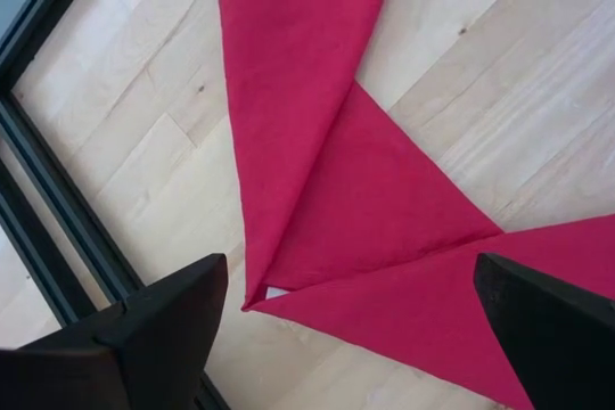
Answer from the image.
Report the distance the red cloth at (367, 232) lies ahead of the fingertips along the gripper's heading. Use cm.
12.9

Which way should the end effector shift to line up with the red cloth, left or right?
right

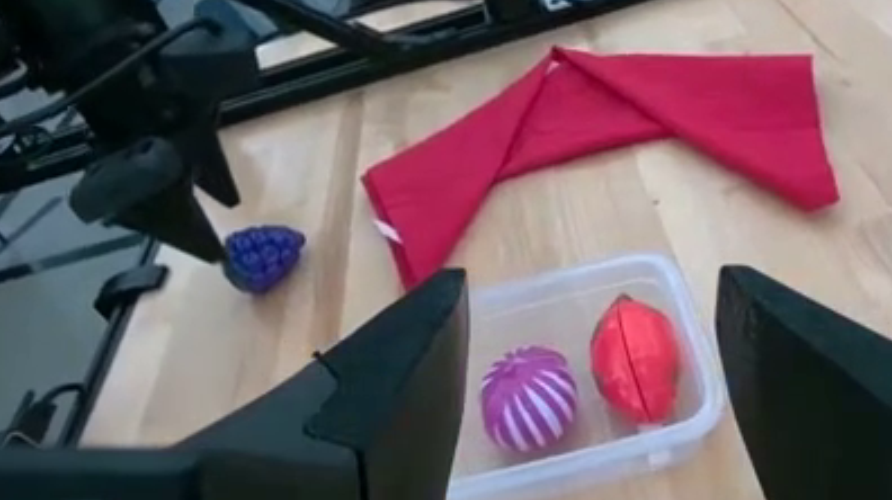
Report the distance the purple-and-white striped ball lies ahead of the fingertips along the gripper's heading. Use cm.
21.1

Which way should the end effector shift to line up with the red fruit, left or right?
right

